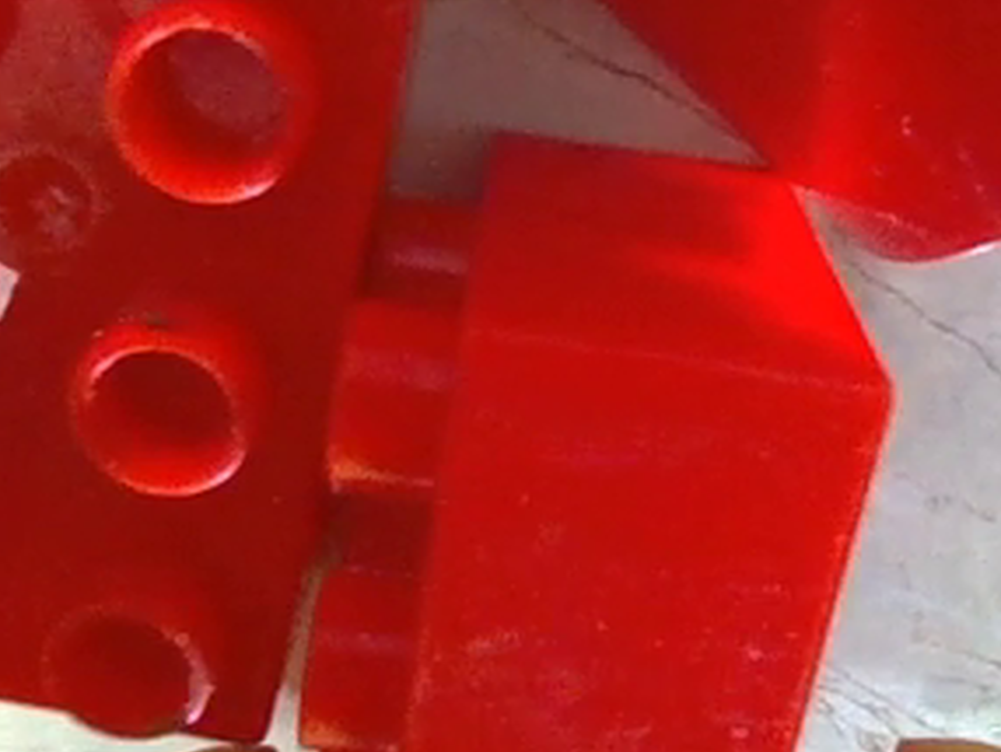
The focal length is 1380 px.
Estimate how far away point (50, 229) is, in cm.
6.7
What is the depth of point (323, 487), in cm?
7.3
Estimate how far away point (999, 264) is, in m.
0.090
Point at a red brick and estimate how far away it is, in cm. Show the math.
Location: (600, 613)
Opposite edges: (319, 626), (805, 691)
Size in the image = √((805 - 319)² + (691 - 626)²) = 490 px
True size ≈ 2.5 cm
Depth = focal length × true size / size in the image = 1380 × 2.5 / 490 = 7.0 cm
